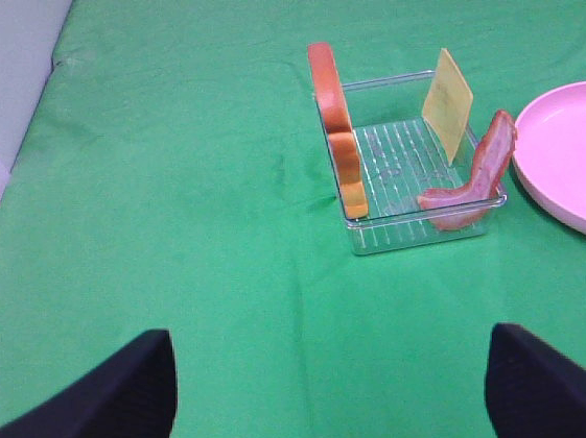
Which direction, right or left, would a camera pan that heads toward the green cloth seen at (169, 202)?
Left.
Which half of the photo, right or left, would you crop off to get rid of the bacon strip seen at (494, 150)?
Right.
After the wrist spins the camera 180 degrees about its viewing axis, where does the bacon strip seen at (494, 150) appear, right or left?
Left.
